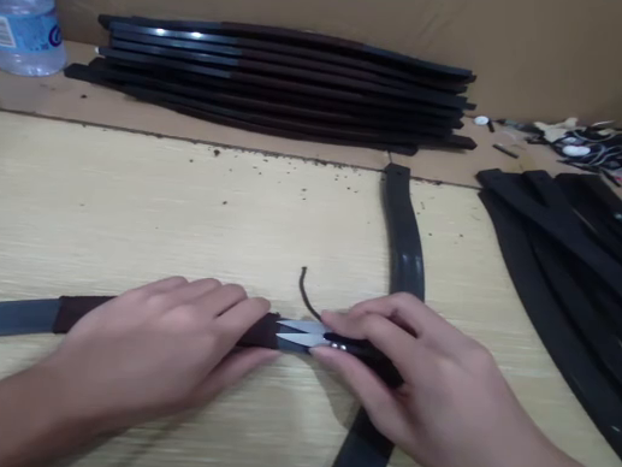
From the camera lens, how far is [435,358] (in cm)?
20.1

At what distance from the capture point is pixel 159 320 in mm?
199

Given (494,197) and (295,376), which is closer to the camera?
(295,376)

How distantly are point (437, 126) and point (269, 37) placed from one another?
0.22 meters

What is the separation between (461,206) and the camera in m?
0.42

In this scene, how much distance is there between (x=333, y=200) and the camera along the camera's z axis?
37.1 centimetres

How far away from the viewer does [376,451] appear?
25.1 cm

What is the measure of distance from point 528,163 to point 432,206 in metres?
0.19

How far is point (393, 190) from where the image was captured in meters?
0.39

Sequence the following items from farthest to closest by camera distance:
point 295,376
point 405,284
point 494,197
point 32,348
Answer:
1. point 494,197
2. point 405,284
3. point 295,376
4. point 32,348

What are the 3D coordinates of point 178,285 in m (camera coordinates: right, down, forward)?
(-0.084, 0.043, 0.237)

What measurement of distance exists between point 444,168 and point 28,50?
1.520 feet

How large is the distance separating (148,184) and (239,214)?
0.09 m

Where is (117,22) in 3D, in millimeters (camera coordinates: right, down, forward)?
(-195, -284, 335)

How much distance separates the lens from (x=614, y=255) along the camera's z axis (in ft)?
1.33

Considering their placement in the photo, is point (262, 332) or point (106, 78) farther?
point (106, 78)

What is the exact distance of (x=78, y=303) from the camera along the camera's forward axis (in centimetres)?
22.8

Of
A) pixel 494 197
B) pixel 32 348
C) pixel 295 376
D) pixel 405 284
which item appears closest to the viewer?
pixel 32 348

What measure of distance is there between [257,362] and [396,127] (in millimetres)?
337

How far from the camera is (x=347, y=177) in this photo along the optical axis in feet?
1.30

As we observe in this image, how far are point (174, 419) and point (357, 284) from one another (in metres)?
0.17

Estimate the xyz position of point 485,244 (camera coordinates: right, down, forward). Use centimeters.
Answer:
(16.6, 1.1, 39.9)
